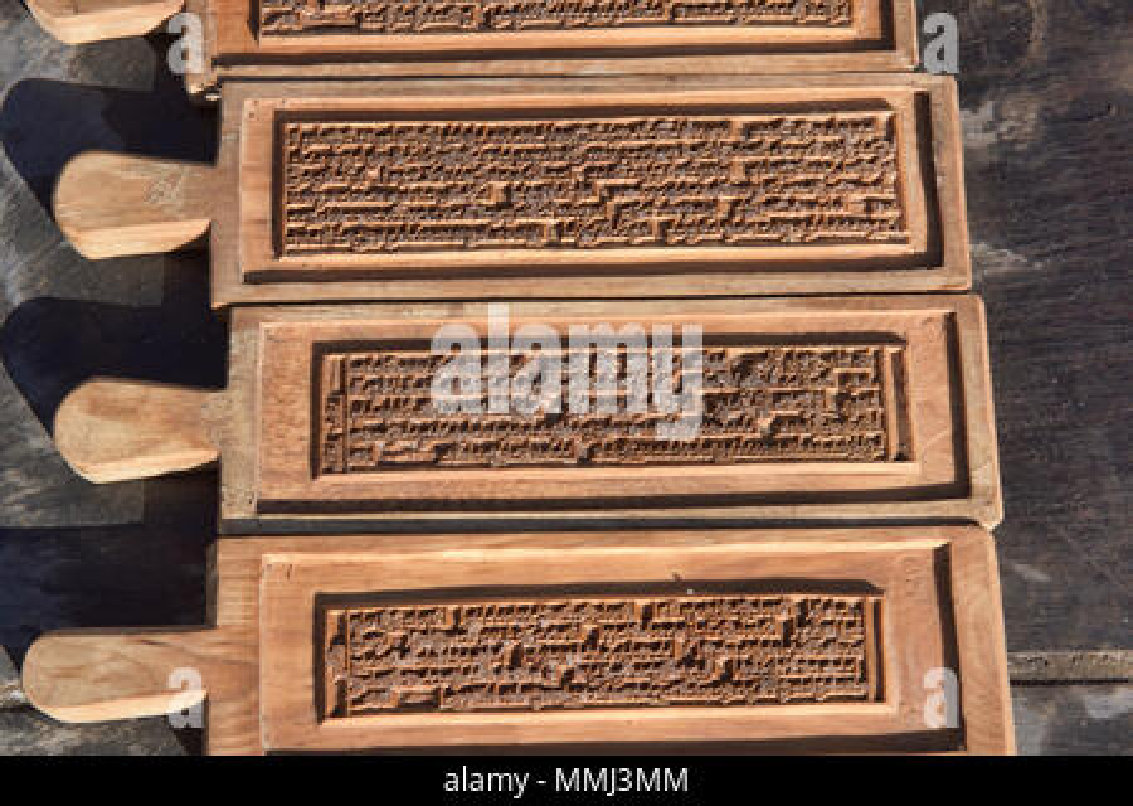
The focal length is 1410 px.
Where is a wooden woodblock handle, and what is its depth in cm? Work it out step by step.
Pixel: (122, 673)
Edge pixels: (23, 681), (222, 663)
Size in the image = √((222 - 23)² + (681 - 663)²) = 200 px
Actual size ≈ 7.5 cm
Depth = focal length × actual size / size in the image = 1410 × 7.5 / 200 = 52.9 cm
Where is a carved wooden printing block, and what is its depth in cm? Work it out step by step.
Pixel: (570, 641)
Edge pixels: (26, 663), (1000, 633)
Size in the image = √((1000 - 26)² + (663 - 633)²) = 974 px
Actual size ≈ 37.2 cm
Depth = focal length × actual size / size in the image = 1410 × 37.2 / 974 = 53.9 cm
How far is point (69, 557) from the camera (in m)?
0.564
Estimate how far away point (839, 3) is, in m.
0.577
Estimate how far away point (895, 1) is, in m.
0.574
